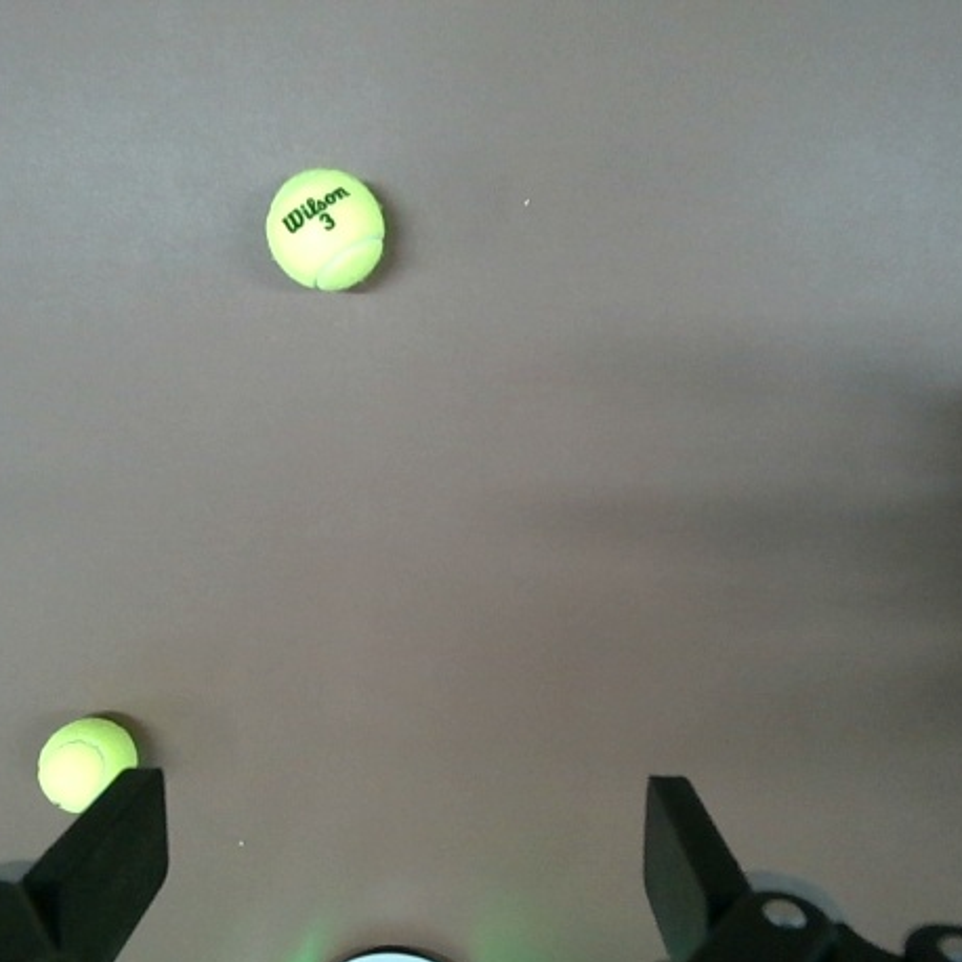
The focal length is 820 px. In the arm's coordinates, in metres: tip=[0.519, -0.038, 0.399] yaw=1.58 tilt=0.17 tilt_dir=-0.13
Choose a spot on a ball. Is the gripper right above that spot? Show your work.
Ball: pixel (322, 225)
Going straight down, the gripper lands at: (456, 451)
Gap right in the image: about -0.071 m
Gap up in the image: about 0.143 m
Image right, in the arm's axes = (cos(yaw), sin(yaw)) = (cos(1.58), sin(1.58)) = (-0.009, 1.000)
Image up, in the arm's axes = (-sin(yaw), cos(yaw)) = (-1.000, -0.009)
Move = gap right * image right + gap up * image up = -0.071 * (-0.009, 1.000) + 0.143 * (-1.000, -0.009) = (-0.142, -0.072) m
Target = tip + move = (0.519, -0.038) + (-0.142, -0.072) = (0.377, -0.110) m
Distance to move = sqrt((-0.142)^2 + (-0.072)^2) = 0.159 m
Lined up (within 0.02 m)? 0.159 >= 0.02, so no
